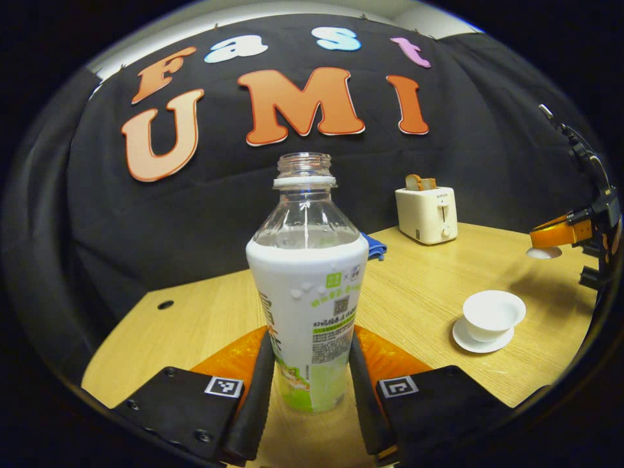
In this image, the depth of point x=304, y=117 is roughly 20.4 in.
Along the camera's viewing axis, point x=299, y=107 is 19.9 in out.
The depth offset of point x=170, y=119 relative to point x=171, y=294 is -4.8 in.
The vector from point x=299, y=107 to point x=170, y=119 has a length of 15.4 in.
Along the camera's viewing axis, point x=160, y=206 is 18.7 in out.
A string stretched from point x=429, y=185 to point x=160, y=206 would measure 31.4 in.
